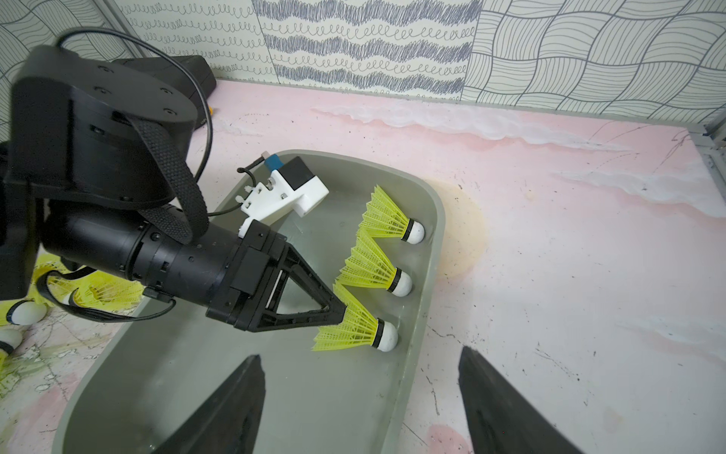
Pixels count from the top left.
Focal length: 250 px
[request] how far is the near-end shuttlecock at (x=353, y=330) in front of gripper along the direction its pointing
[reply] around 10.7 cm
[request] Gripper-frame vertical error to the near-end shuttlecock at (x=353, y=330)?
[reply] down 10.2 cm
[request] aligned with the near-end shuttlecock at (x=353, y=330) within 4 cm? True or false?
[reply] false
